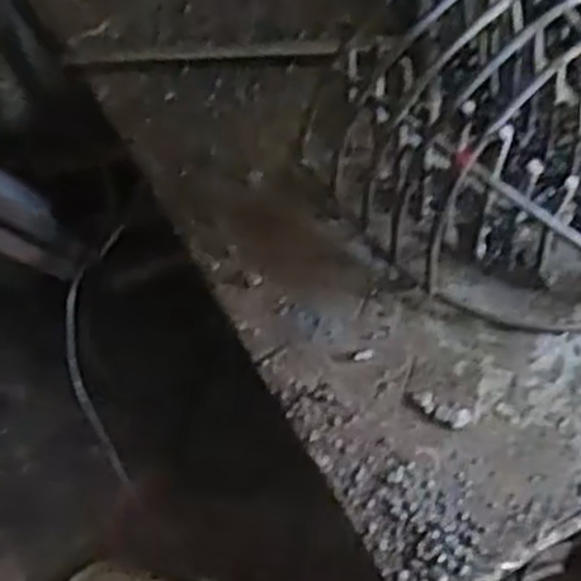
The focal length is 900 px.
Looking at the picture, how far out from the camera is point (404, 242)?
0.488m

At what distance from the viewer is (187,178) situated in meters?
0.527

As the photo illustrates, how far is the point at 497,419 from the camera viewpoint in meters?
0.442

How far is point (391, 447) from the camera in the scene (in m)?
0.441

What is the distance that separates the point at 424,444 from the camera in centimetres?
44.1

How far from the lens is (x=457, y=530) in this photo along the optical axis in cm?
42.0

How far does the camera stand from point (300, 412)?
1.490 ft

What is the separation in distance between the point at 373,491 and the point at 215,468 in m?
1.000

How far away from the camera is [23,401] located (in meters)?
1.435

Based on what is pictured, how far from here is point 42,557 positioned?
4.502 feet

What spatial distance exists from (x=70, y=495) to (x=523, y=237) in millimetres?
1089

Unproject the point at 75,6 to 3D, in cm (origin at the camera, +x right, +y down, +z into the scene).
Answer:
(-13.1, -17.6, 59.8)

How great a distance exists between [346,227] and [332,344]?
0.069 m

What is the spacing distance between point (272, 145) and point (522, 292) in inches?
6.59

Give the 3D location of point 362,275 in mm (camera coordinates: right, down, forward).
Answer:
(39, -7, 486)

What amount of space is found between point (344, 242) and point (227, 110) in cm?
11.4

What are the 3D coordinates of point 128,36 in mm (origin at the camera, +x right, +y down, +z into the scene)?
(-97, -155, 584)
